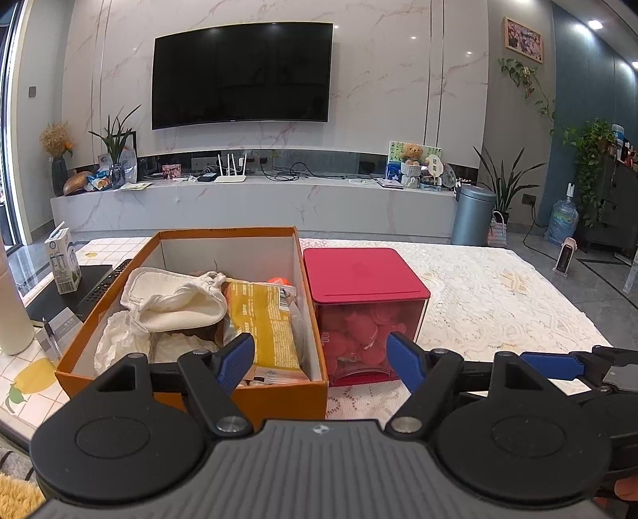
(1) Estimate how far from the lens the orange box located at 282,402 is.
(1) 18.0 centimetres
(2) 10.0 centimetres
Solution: 1
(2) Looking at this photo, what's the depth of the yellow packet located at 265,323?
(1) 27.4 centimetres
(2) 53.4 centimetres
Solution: 1
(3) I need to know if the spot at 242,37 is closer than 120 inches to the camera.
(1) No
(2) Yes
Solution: 2
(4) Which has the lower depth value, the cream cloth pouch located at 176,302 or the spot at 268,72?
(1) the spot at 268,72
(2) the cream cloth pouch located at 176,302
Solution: 2
